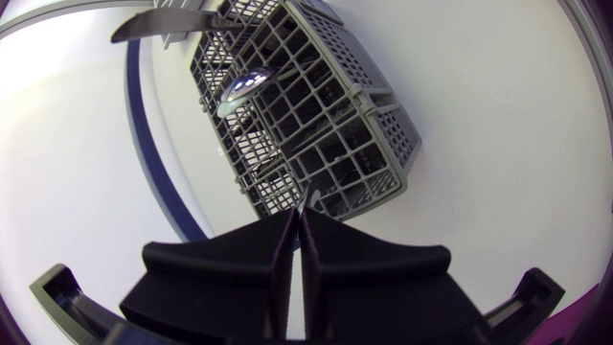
Which is farther from the spot the photo was taken from, the surface at (334, 65) or the surface at (174, 108)?
Answer: Probably the surface at (174, 108).
Which is farther from the spot the photo was taken from, the surface at (423, 173) or the spoon at pixel (243, 86)?
Answer: Probably the surface at (423, 173).
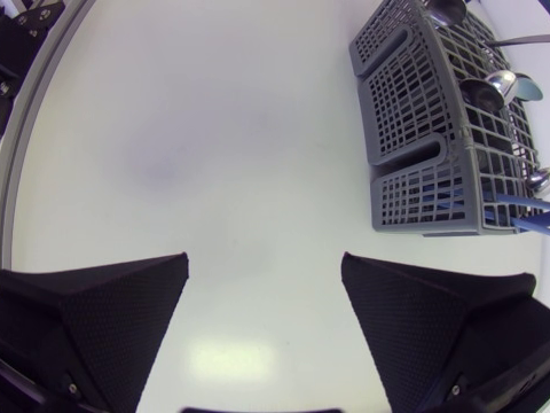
Which is farther from the spot the photo was taken from, the surface at (329, 91) or the basket at pixel (450, 126)?
Answer: Probably the surface at (329, 91).
Which is farther from the spot the photo was taken from, the surface at (352, 191) or the surface at (227, 336)?
Answer: Probably the surface at (352, 191).
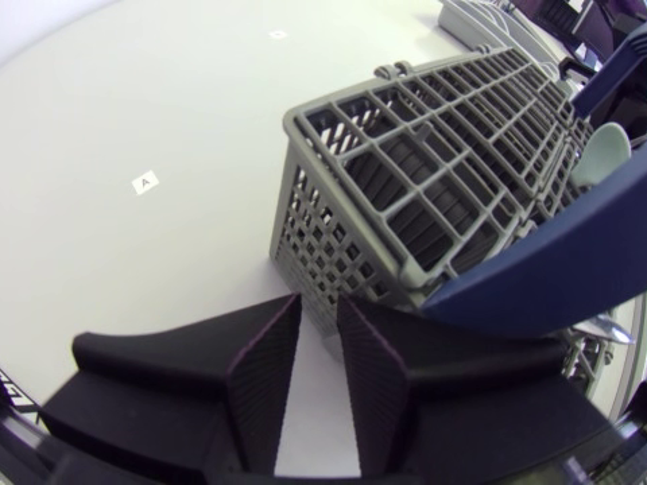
Which is farther from the spot the photo was taken from, the surface at (206, 72) or the surface at (378, 55)?
Answer: Probably the surface at (378, 55).
Which is farther from the spot the photo was taken from, the surface at (281, 11) or the surface at (152, 82)?
Answer: Probably the surface at (281, 11).
